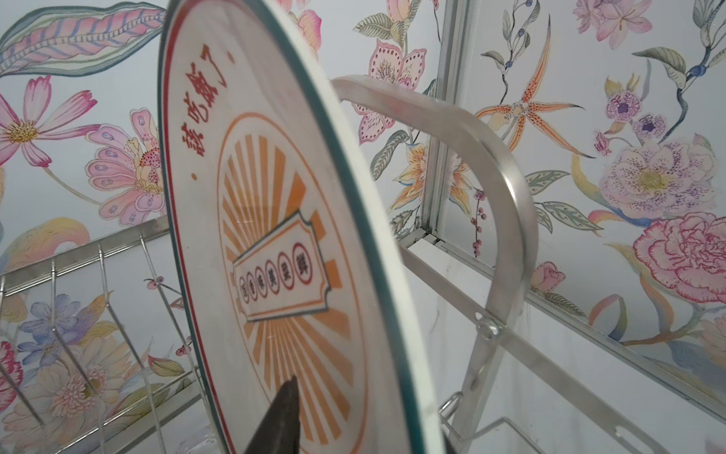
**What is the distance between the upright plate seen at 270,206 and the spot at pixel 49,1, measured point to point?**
30.1 centimetres

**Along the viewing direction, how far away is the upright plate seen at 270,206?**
12.4 centimetres

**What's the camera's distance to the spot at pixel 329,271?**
9.6 centimetres

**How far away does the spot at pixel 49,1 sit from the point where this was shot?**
25.1 centimetres

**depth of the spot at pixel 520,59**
52.9 centimetres

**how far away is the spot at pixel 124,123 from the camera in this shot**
32.4 centimetres

